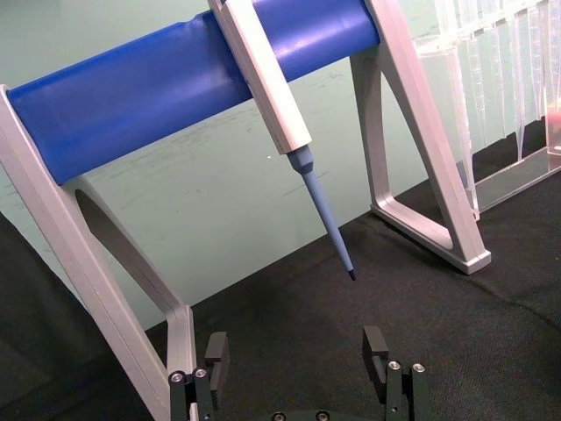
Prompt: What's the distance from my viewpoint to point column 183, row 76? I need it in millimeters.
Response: 239

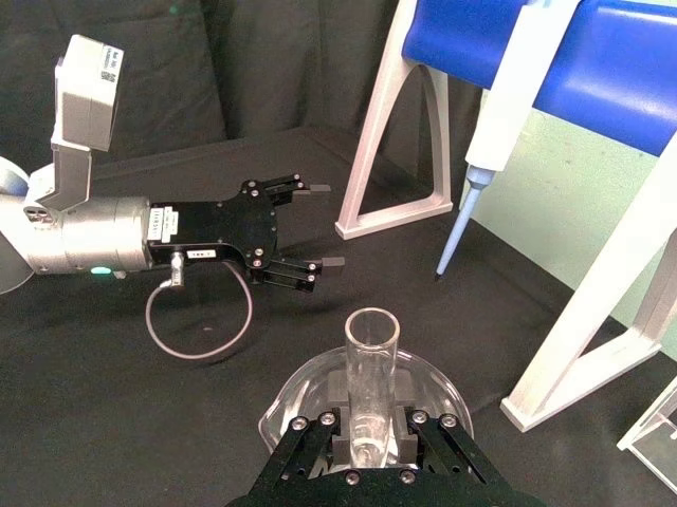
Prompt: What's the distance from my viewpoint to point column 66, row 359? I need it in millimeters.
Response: 360

